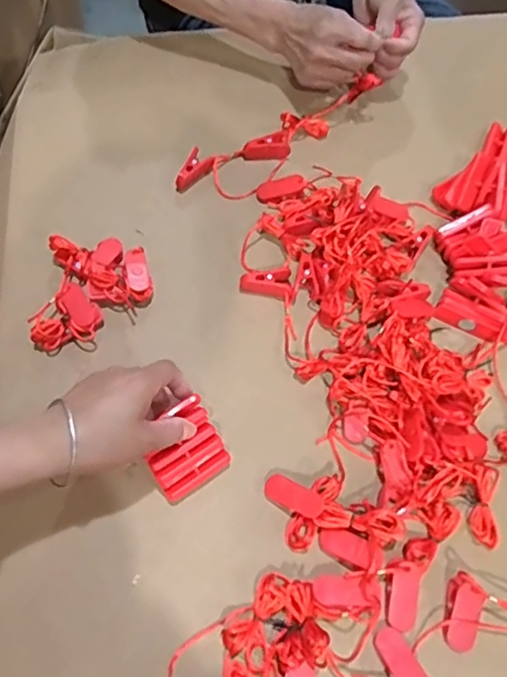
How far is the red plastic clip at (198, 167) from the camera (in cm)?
59.2
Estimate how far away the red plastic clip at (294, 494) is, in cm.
45.2
